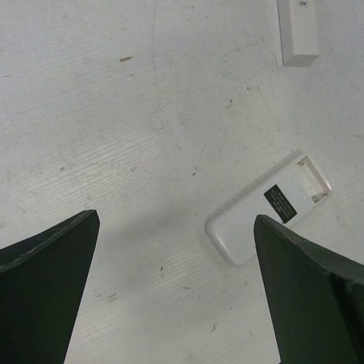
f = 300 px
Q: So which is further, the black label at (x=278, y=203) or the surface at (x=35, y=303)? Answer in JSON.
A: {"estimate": "black label at (x=278, y=203)"}
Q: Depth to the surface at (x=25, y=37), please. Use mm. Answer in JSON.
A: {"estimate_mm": 282}
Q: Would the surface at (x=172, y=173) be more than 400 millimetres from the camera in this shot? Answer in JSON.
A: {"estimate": false}
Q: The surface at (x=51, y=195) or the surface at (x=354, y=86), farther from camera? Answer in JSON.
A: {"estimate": "surface at (x=354, y=86)"}
